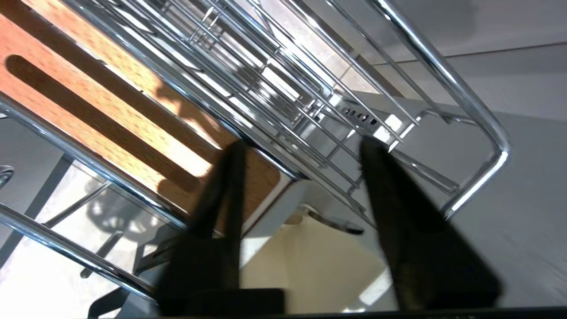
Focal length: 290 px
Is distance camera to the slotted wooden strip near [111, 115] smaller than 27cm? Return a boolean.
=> true
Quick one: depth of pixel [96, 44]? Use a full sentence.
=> Measured from the camera, pixel [96, 44] is 12.2cm away.
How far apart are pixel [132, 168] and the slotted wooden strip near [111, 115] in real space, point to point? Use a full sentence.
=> The straight-line distance between pixel [132, 168] and the slotted wooden strip near [111, 115] is 2.5cm.
